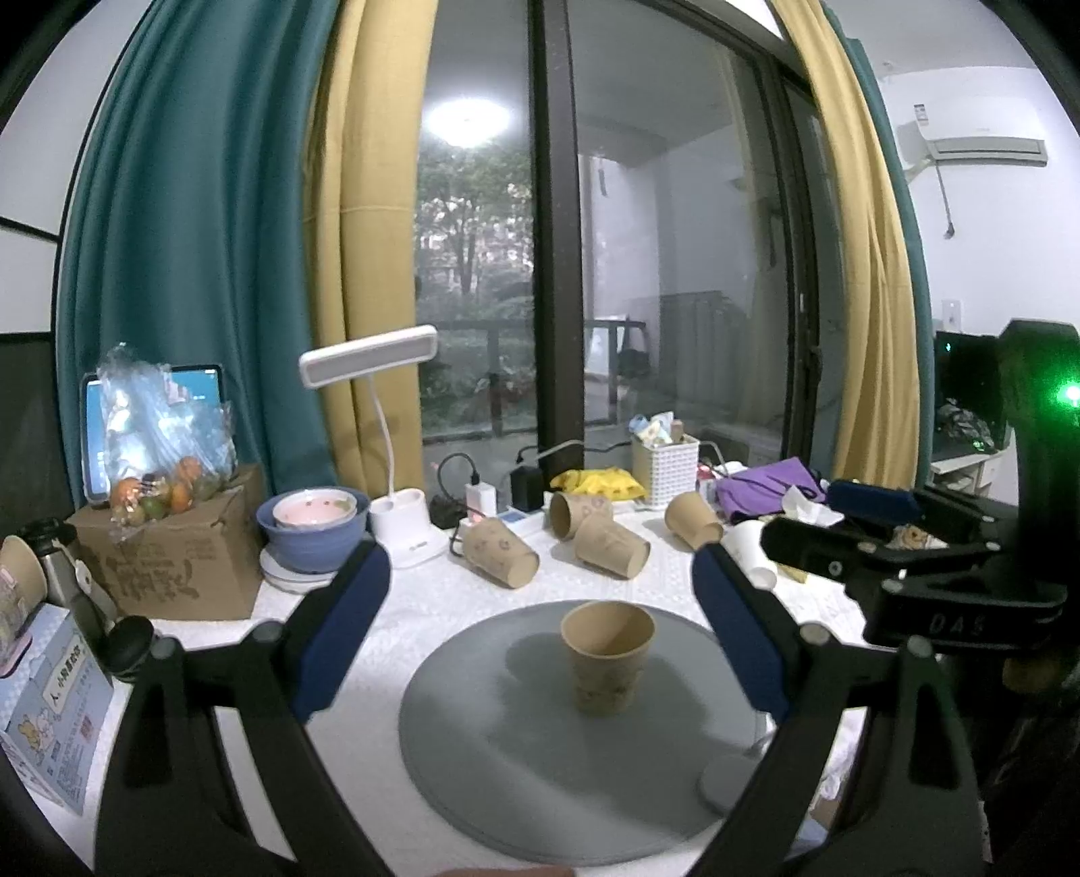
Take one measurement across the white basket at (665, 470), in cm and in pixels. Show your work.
Actual size ~ 11.7 cm
Opposite edges: (632, 472), (696, 472)
Apparent size = 696 - 632 = 64 px
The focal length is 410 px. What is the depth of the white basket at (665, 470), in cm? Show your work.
Depth = focal length * actual size / apparent size = 410 * 11.7 / 64 = 75.0 cm
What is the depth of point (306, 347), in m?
0.505
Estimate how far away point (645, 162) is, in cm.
78.5
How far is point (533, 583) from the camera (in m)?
0.506
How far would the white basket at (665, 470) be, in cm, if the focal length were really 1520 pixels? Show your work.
Depth = focal length * actual size / apparent size = 1520 * 11.7 / 64 = 277.9 cm
